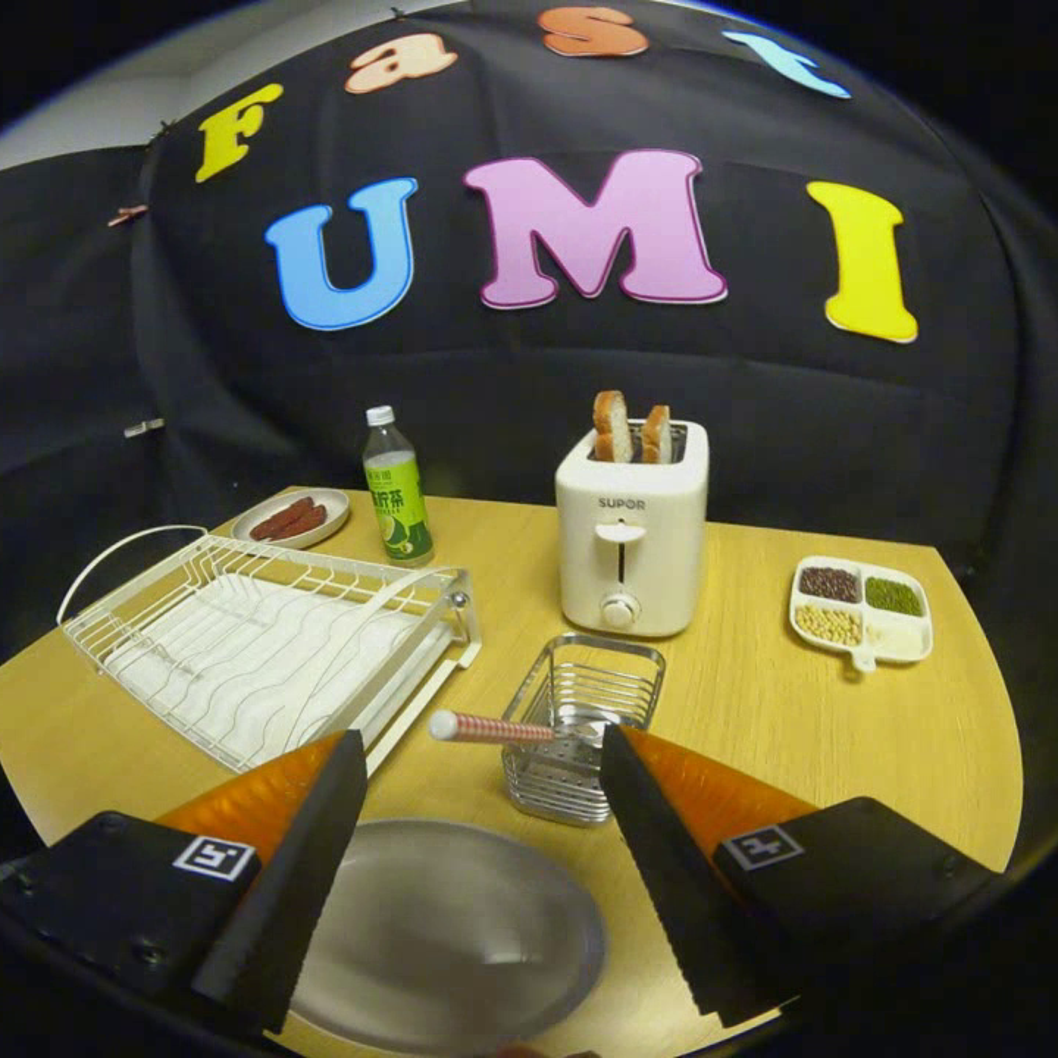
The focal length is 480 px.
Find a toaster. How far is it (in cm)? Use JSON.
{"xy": [632, 504], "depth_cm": 34.2}
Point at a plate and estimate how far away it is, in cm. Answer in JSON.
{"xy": [326, 497], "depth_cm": 78.9}
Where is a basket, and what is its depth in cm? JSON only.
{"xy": [554, 795], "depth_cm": 24.6}
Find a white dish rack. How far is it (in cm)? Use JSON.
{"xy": [274, 644], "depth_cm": 44.8}
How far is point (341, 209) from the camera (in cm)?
58.0
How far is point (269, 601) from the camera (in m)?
0.52
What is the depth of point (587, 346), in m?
0.61
